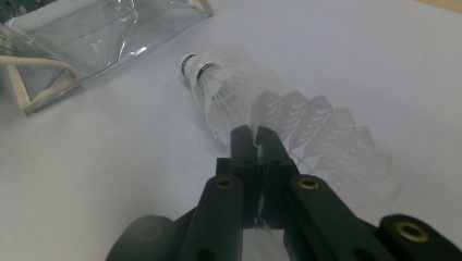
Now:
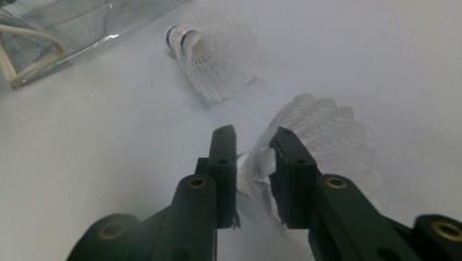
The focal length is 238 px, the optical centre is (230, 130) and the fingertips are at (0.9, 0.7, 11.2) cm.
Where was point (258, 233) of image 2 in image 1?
out of view
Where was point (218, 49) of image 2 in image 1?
[237, 84]
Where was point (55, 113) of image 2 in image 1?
[67, 146]
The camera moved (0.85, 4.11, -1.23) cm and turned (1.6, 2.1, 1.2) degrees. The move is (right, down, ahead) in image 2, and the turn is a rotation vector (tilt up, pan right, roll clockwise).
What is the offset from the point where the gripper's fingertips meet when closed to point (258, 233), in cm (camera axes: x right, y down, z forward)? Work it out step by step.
In image 1: out of view, so can't triangulate
Estimated depth ~ 13.7 cm
Right of the camera = (x - centre x) * depth / focal length = (258 - 230) * 13.7 / 238 = 1.6 cm
Down from the camera = (y - centre y) * depth / focal length = (233 - 130) * 13.7 / 238 = 5.9 cm
From the fingertips = (right, down, depth) - fingertips = (1.6, 5.9, 13.7) - (0.9, 0.7, 11.2) = (0.7, 5.2, 2.5) cm
Between the fingers? no
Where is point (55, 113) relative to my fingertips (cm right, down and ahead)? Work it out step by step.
In image 1: (67, 146)
Lens distortion: small
With the camera's turn undone = (67, 146) rotated by (-1.6, -2.1, -1.2) degrees = (54, 157)
Shift in y = 157 - 113 = 44 px
Pixels from centre = 157 - 130 = 27 px
Depth = (focal length * move down - pixels from centre * move ahead) / shift = (238 * 4.11 - 27 * (-1.23)) / 44 = (978.18 - (-33.21)) / 44 = 1011.39 / 44 = 23.0 cm
Right of the camera ~ -17.2 cm
Down from the camera ~ -1.6 cm
From the fingertips = (right, down, depth) - fingertips = (-17.2, -1.6, 23.0) - (0.9, 0.7, 11.2) = (-18.1, -2.3, 11.8) cm
Between the fingers? no
